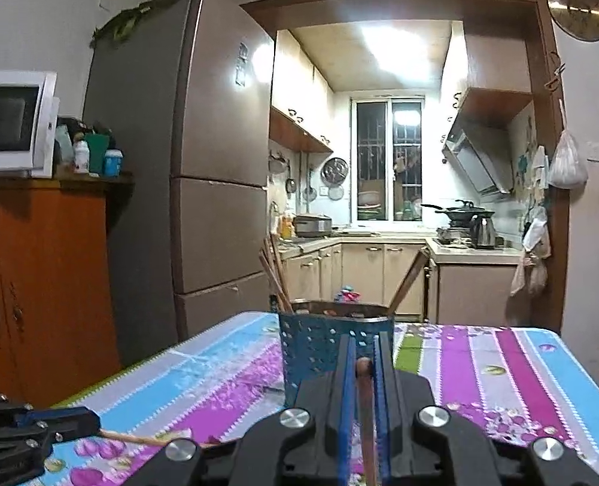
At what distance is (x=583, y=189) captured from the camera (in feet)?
4.032

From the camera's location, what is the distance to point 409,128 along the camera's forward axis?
3.593m

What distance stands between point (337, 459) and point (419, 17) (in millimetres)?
2084

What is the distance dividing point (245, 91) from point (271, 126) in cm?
130.9

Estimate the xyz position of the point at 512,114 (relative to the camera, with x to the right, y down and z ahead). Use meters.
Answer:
(1.282, -0.825, 1.898)

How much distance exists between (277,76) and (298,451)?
2416mm

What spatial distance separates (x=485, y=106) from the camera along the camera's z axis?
6.101 feet

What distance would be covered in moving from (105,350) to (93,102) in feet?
3.079

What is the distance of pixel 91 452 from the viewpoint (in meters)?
0.339

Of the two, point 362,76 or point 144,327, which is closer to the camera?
point 144,327

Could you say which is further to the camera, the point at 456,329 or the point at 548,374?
the point at 456,329

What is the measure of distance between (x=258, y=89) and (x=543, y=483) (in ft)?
5.078

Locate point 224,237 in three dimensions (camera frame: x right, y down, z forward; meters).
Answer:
(-0.263, -0.020, 1.261)

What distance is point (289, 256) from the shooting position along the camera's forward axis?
81.70 inches

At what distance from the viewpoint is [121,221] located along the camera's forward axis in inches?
45.37

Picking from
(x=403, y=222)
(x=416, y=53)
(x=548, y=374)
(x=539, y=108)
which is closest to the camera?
(x=548, y=374)

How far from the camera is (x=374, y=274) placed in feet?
10.718

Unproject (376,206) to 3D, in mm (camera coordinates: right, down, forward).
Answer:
(795, -383, 3748)

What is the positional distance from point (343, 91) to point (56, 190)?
3373 millimetres

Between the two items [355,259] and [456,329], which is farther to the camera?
[355,259]

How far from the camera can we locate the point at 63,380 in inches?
33.62

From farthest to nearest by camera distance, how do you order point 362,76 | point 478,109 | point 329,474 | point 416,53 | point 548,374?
point 362,76
point 416,53
point 478,109
point 548,374
point 329,474

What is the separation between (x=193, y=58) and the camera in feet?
3.365
